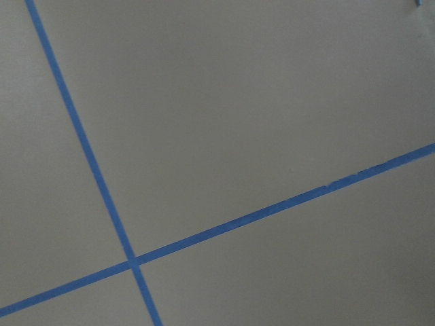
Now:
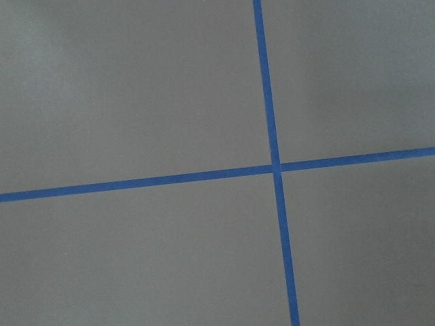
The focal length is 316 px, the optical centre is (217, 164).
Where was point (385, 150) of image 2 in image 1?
[237, 215]
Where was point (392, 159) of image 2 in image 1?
[247, 222]
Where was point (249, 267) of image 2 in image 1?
out of view
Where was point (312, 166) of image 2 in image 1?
[168, 249]
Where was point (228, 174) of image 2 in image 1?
[88, 278]
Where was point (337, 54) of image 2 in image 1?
[164, 127]
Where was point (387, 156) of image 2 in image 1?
[241, 220]
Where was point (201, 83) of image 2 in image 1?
[39, 194]
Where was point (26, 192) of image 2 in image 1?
out of view
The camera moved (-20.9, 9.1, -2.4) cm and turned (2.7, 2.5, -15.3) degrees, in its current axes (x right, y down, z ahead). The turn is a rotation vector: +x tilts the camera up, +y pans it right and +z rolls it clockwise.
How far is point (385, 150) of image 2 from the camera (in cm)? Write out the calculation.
Match in image 1: (237, 215)
Lens distortion: small
Without the rotation = (237, 215) rotated by (-2.7, -2.5, 15.3) degrees = (207, 232)
Parallax in x = 207 - 385 = -178 px
Pixels from centre = 207 - 217 = -10 px
Depth = (focal length * move right - pixels from centre * move ahead) / parallax = (316 * (-20.9) - (-10) * (-2.4)) / (-178) = (-6604.4 - 24) / (-178) = -6628.4 / (-178) = 37.2 cm
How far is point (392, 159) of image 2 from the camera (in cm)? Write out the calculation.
Match in image 1: (247, 222)
Lens distortion: small
Without the rotation = (247, 222) rotated by (-2.7, -2.5, 15.3) degrees = (215, 241)
Parallax in x = 215 - 392 = -177 px
Pixels from centre = 215 - 217 = -2 px
Depth = (focal length * move right - pixels from centre * move ahead) / parallax = (316 * (-20.9) - (-2) * (-2.4)) / (-177) = (-6604.4 - 4.8) / (-177) = -6609.2 / (-177) = 37.3 cm
